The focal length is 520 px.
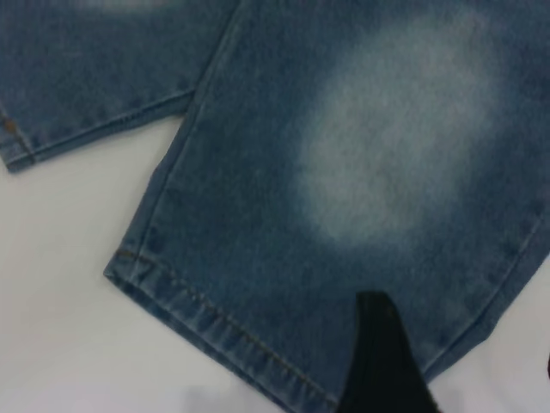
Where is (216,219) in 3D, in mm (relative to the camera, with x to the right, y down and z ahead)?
(-37, 4, 306)

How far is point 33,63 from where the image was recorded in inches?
12.59

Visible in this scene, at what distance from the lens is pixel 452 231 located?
0.990 feet

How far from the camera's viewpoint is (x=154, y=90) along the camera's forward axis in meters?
0.318

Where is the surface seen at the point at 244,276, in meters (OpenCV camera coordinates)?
(-0.021, 0.037, 0.305)

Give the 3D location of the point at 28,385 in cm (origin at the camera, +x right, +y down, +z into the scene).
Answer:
(-14.0, 9.6, 29.6)

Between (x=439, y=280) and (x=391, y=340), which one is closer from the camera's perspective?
(x=391, y=340)

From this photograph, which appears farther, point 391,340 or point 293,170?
point 293,170

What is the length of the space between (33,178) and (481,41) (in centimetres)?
27.7

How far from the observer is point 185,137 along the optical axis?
31.1 centimetres

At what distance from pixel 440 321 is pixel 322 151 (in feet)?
0.384

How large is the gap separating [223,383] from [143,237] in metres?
0.095

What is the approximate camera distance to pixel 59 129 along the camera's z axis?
0.313m

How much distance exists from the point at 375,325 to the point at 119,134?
0.836 ft

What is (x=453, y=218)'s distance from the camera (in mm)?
302

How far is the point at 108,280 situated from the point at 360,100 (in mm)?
180

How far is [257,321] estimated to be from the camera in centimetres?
30.3

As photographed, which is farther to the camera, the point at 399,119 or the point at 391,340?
the point at 399,119

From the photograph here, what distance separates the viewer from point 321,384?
11.83 inches

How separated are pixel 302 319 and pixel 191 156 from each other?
0.115 metres

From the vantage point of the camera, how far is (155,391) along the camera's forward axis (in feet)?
0.978
